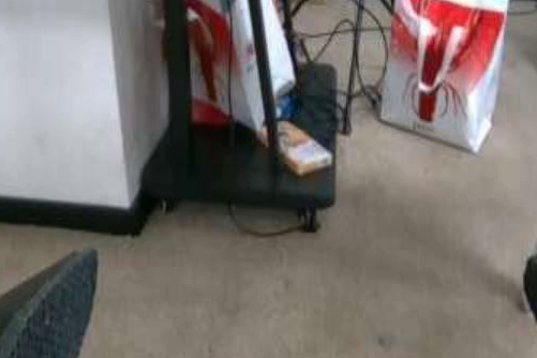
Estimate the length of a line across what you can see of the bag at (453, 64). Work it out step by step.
True size ≈ 28.8 cm
Opposite edges: (389, 56), (499, 71)
Apparent size = √((499 - 389)² + (71 - 56)²) = 111 px
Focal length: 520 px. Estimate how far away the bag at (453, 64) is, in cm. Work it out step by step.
Depth = focal length × true size / apparent size = 520 × 28.8 / 111 = 134.9 cm
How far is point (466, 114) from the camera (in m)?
1.368
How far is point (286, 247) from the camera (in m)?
1.074
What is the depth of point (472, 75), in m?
1.329
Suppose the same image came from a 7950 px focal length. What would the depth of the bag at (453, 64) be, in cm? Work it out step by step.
Depth = focal length × true size / apparent size = 7950 × 28.8 / 111 = 2062.7 cm
